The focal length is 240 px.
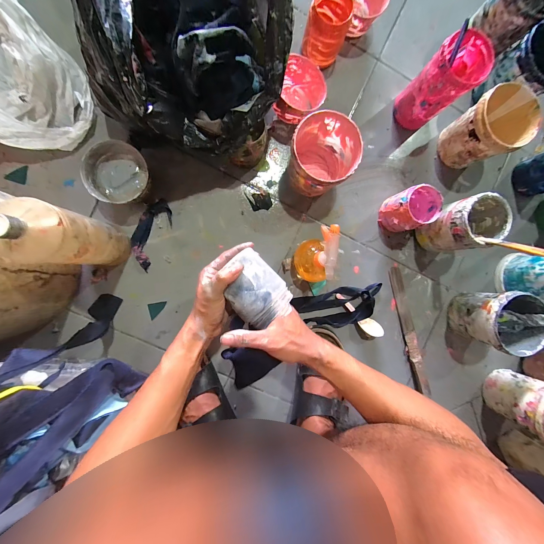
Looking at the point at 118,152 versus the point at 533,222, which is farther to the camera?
the point at 533,222

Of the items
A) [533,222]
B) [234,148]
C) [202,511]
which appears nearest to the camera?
[202,511]

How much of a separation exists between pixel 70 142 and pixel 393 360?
2.719 ft

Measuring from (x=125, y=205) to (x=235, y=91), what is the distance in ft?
1.026

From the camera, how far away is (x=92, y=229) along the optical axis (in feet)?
1.249

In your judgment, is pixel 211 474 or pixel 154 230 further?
pixel 154 230

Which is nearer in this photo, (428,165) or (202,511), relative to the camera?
(202,511)

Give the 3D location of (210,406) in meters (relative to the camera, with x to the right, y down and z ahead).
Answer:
(-0.118, 0.257, 0.464)

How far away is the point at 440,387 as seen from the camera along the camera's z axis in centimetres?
66.2

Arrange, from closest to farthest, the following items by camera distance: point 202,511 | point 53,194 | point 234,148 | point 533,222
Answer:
1. point 202,511
2. point 234,148
3. point 53,194
4. point 533,222

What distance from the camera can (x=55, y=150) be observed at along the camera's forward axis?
1.585ft

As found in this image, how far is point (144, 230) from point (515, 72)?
2.664 ft

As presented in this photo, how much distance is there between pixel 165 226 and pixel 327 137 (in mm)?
388

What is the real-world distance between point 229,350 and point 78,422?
199 mm

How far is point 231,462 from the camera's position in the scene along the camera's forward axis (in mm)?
354

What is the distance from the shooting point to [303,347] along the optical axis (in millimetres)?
322

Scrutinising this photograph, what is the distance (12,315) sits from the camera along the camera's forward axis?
0.366 meters

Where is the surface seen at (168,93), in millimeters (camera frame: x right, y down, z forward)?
(-179, -308, 420)

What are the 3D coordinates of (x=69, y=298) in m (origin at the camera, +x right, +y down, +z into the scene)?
(-0.405, 0.052, 0.487)

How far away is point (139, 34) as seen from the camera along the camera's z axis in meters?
0.362

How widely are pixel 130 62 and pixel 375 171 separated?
0.558 metres

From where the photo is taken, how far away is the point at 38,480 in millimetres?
275

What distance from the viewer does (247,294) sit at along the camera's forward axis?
1.076ft
